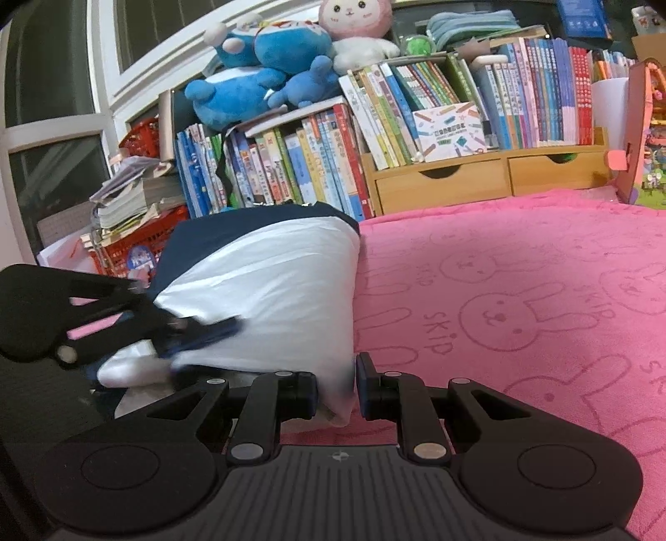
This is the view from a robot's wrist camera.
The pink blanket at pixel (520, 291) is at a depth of 23cm.
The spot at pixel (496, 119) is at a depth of 44cm.
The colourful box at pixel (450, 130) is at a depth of 45cm.
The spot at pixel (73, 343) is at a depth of 10cm.
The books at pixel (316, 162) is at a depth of 55cm.
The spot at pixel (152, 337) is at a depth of 14cm.
